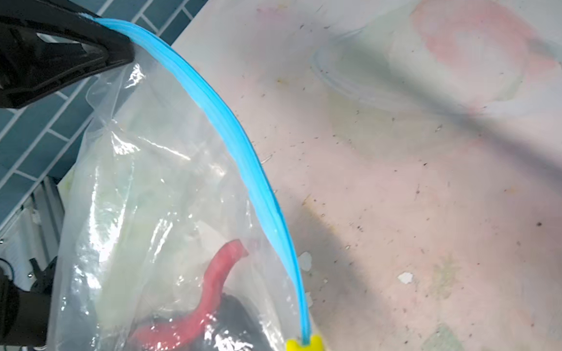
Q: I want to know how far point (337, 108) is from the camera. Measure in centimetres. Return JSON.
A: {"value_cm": 38}
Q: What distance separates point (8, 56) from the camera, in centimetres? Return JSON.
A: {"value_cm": 19}
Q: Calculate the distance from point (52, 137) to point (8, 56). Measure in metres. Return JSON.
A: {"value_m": 0.54}
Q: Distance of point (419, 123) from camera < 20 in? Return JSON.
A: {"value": true}
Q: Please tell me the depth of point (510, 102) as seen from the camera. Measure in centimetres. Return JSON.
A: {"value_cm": 28}
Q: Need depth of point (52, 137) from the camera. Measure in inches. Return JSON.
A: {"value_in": 26}
